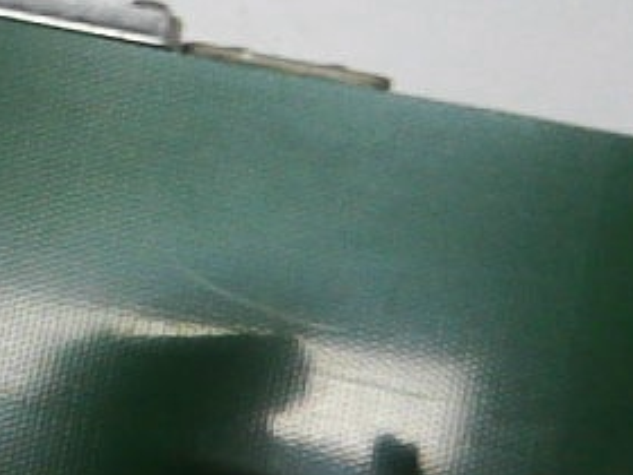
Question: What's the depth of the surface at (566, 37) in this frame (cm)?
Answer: 25.2 centimetres

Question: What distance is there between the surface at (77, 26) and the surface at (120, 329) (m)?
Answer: 0.047 metres

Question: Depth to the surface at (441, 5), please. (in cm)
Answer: 25.0 centimetres

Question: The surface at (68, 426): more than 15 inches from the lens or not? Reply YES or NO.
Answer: NO

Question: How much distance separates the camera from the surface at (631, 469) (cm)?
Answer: 17.0 centimetres

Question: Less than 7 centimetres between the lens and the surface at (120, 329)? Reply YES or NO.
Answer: NO

